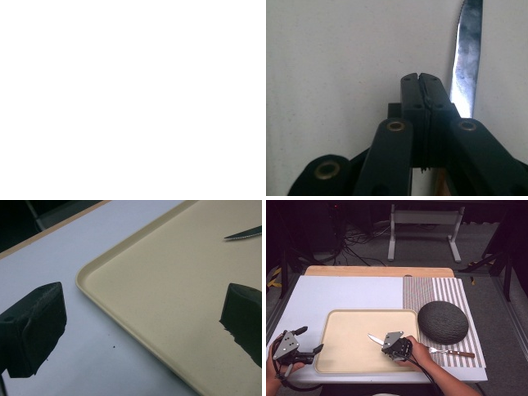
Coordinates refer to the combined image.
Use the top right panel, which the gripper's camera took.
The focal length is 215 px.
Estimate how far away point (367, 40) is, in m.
0.123
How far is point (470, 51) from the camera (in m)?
0.127
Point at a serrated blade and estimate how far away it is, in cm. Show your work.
Position in the image: (466, 48)
Edges: (456, 46), (480, 49)
Size in the image = √((480 − 456)² + (49 − 46)²) = 24 px
Physical size ≈ 1.5 cm
Depth = focal length × physical size / size in the image = 215 × 1.5 / 24 = 13.4 cm
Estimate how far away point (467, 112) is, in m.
0.113
